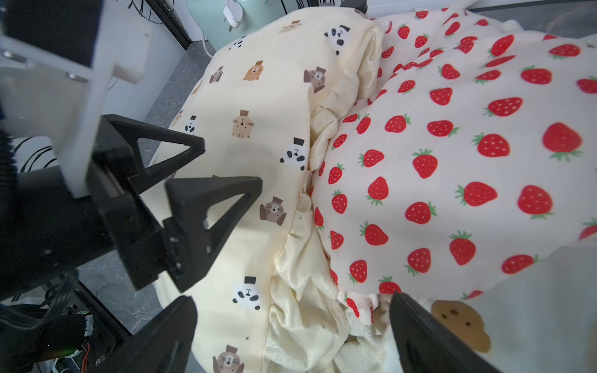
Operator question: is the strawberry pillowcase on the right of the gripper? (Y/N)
Y
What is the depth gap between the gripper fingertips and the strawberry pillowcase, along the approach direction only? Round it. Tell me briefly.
7 centimetres forward.
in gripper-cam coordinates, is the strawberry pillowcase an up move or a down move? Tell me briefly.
Up, in its own frame.
